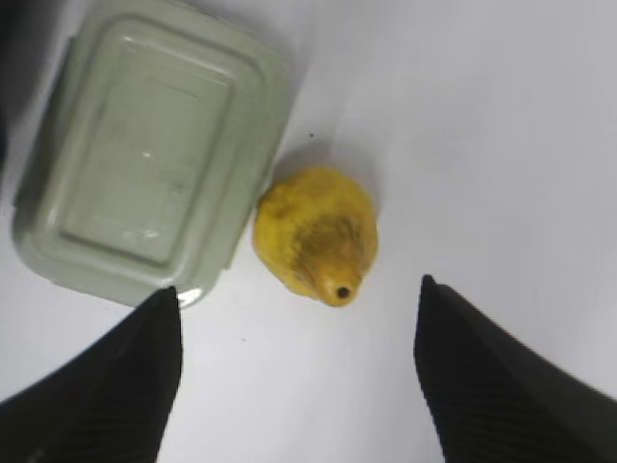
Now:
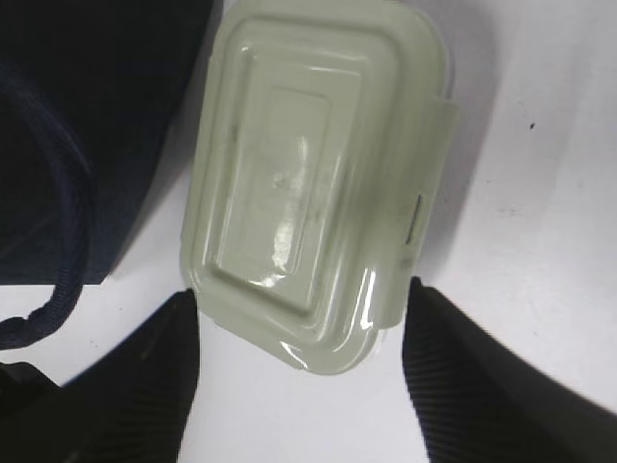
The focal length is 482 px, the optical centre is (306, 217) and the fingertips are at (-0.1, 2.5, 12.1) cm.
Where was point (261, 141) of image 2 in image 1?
[130, 122]
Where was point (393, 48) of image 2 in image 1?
[257, 76]
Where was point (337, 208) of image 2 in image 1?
[199, 183]
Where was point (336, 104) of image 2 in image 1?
[205, 105]
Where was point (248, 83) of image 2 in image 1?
[124, 71]
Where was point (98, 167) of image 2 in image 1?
out of view
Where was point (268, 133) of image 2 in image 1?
[139, 117]
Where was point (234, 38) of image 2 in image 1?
[111, 29]
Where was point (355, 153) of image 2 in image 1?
[219, 145]
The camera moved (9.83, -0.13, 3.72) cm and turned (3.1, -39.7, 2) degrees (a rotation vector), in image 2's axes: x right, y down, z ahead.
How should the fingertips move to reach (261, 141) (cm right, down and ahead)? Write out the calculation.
Match in image 1: (130, 122)
Lens distortion: small
With the camera's turn undone = (130, 122) rotated by (-3.1, 39.7, -2) degrees = (475, 150)
Shift in x = 475 - 261 = 214 px
Pixels from centre = 475 - 306 = 169 px
Depth = (focal length * move right - pixels from centre * move ahead) / shift = (482 * 9.83 - 169 * 3.72) / 214 = (4738.06 - 628.68) / 214 = 4109.38 / 214 = 19.2 cm
Right of the camera = (x - centre x) * depth / focal length = (261 - 306) * 19.2 / 482 = -1.8 cm
Down from the camera = (y - centre y) * depth / focal length = (141 - 217) * 19.2 / 482 = -3.0 cm
Offset = (right, down, depth) - fingertips = (-1.8, -3.0, 19.2) - (-0.1, 2.5, 12.1) = (-1.7, -5.5, 7.1) cm
Between the fingers? no
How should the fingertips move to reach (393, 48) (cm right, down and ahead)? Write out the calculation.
Match in image 1: (257, 76)
Lens distortion: small
With the camera's turn undone = (257, 76) rotated by (-3.1, 39.7, -2) degrees = (621, 76)
Shift in x = 621 - 393 = 228 px
Pixels from centre = 621 - 306 = 315 px
Depth = (focal length * move right - pixels from centre * move ahead) / shift = (482 * 9.83 - 315 * 3.72) / 228 = (4738.06 - 1171.8) / 228 = 3566.26 / 228 = 15.6 cm
Right of the camera = (x - centre x) * depth / focal length = (393 - 306) * 15.6 / 482 = 2.8 cm
Down from the camera = (y - centre y) * depth / focal length = (48 - 217) * 15.6 / 482 = -5.5 cm
Offset = (right, down, depth) - fingertips = (2.8, -5.5, 15.6) - (-0.1, 2.5, 12.1) = (2.9, -8.0, 3.5) cm
Between the fingers? no
